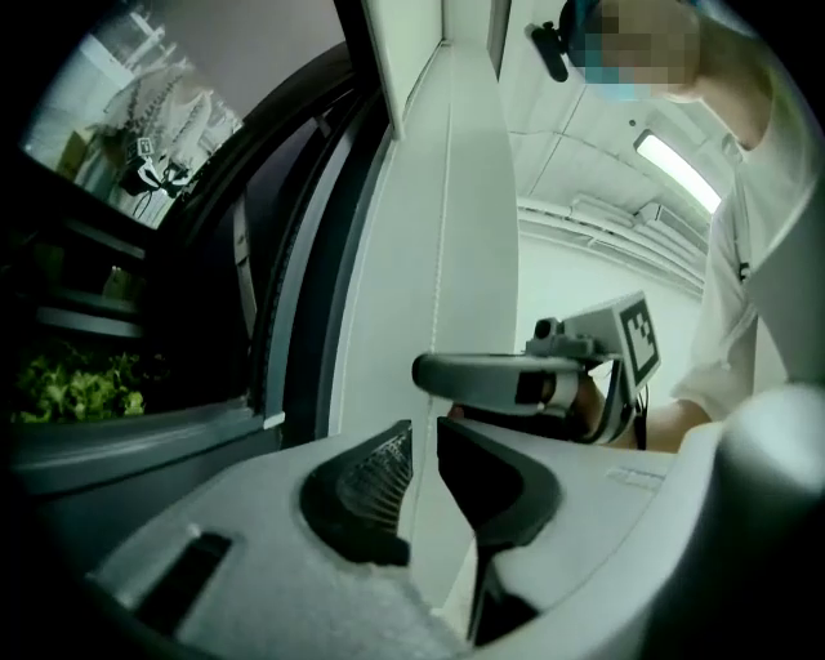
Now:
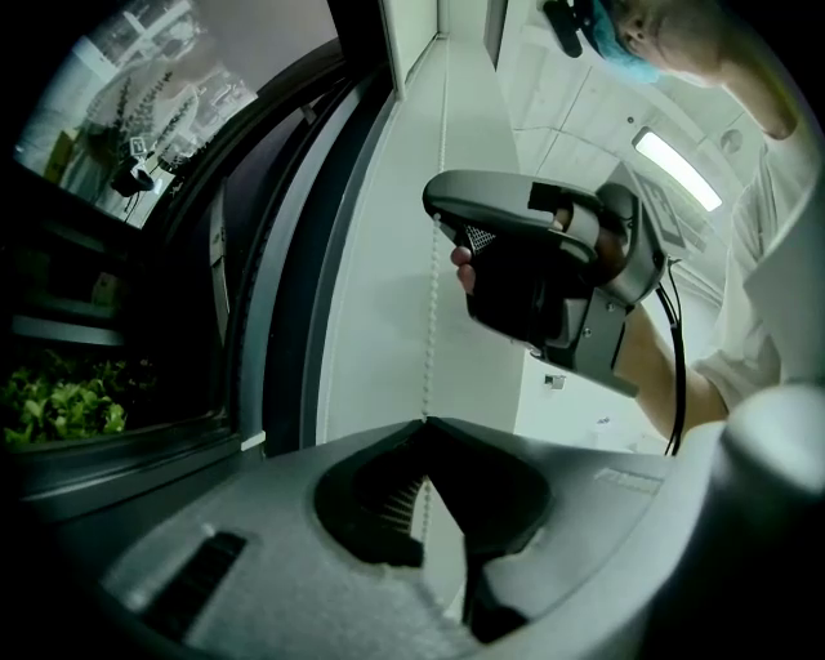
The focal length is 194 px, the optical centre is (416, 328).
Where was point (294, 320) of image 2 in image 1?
[315, 314]
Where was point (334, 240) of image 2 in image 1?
[351, 245]
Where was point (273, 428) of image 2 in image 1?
[292, 411]
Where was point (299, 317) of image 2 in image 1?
[320, 312]
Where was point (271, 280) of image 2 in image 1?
[296, 279]
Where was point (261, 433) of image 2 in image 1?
[281, 414]
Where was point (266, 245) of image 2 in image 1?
[293, 247]
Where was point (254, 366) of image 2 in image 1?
[280, 353]
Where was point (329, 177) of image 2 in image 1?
[345, 188]
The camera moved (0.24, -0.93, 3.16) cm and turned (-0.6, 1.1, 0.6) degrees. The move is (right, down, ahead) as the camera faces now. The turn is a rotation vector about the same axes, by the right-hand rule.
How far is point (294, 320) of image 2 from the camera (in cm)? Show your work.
Same point in image 1: (315, 314)
Lens distortion: too large to triangulate
Depth: about 18.4 cm
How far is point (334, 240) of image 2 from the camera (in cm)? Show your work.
Same point in image 1: (351, 245)
Lens distortion: too large to triangulate
Depth: about 19.8 cm
